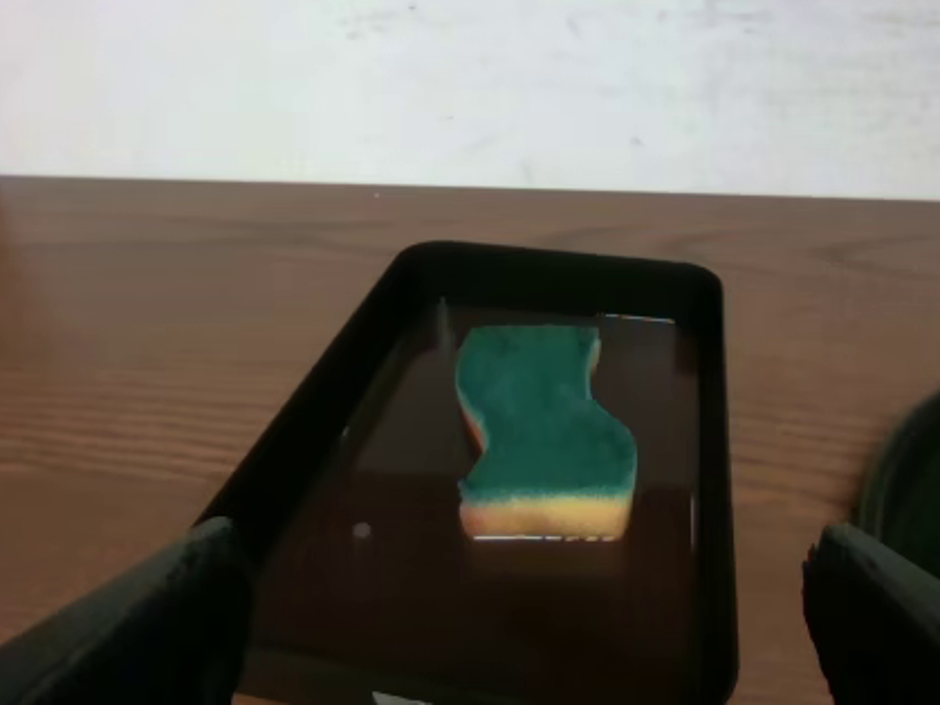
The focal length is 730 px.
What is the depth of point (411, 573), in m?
0.286
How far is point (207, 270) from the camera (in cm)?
50.4
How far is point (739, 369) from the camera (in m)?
0.403
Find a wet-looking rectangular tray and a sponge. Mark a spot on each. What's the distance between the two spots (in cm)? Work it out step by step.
Wet-looking rectangular tray: at (422, 614), depth ≈ 27.1 cm
Sponge: at (548, 488), depth ≈ 28.6 cm
Difference across the image ≈ 6.4 cm
Depth difference = 28.6 − 27.1 = 1.5 cm
Distance = √(difference across the image² + depth difference²) = √(6.4² + 1.5²) = 6.6 cm
